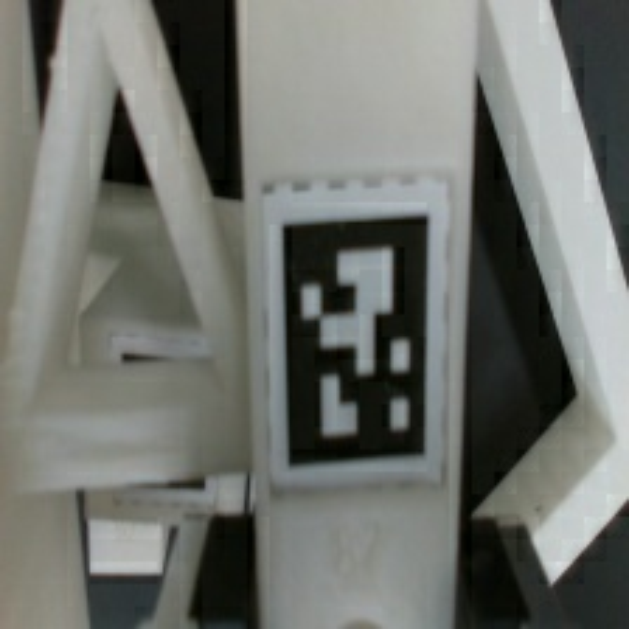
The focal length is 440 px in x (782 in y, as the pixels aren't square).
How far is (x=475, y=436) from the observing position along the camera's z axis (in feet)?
0.716

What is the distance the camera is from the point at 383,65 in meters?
0.066

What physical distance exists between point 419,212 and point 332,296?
1.5cm

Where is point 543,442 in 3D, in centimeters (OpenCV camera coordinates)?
(10.9, 3.6, 21.7)

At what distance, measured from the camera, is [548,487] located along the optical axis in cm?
20.4

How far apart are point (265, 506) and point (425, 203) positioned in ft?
0.123

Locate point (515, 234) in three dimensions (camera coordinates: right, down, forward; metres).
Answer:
(0.090, -0.019, 0.204)

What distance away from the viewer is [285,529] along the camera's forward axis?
0.073m

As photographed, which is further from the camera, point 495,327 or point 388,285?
point 495,327

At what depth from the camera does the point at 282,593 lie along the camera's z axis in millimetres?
74

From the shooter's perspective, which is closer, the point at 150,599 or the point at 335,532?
the point at 335,532

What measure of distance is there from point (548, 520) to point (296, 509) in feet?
0.548

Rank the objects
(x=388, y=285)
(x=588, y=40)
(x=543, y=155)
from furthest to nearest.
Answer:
(x=588, y=40)
(x=543, y=155)
(x=388, y=285)

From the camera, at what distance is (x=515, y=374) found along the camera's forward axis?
214 millimetres

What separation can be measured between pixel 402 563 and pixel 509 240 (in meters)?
0.154

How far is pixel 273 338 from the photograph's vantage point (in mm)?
69

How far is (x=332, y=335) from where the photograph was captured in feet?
0.230

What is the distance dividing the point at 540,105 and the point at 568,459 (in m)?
0.094

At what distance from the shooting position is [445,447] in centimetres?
7.3

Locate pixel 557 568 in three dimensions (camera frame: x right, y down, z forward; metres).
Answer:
(0.107, 0.066, 0.200)

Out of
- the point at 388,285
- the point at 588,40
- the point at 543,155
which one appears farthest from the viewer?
the point at 588,40

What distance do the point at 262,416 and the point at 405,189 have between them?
0.099 ft

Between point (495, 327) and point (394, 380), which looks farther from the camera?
point (495, 327)
